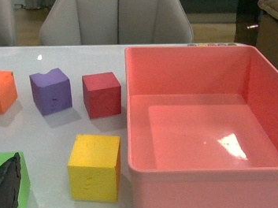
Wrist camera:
Ignore everything else; how wide is the yellow cube at (94, 168) (centimetres)? Digits only.
6.4
For the log: distance between the yellow cube at (94, 168) and the pink bin at (206, 197) (centimetres)? Digits only.
13.1
